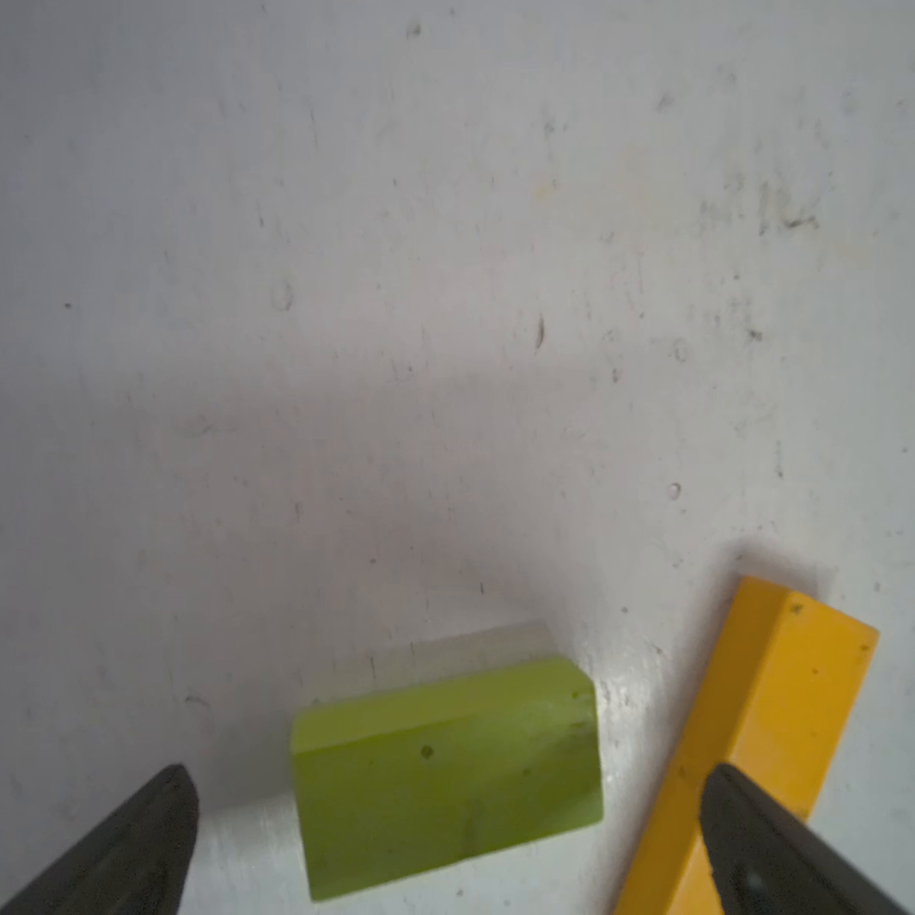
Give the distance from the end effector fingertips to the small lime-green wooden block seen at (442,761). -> 0.5 cm, roughly.
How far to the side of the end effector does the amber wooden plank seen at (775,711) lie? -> It's 7.9 cm right.
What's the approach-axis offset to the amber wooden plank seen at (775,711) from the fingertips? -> Something like 1.9 cm.
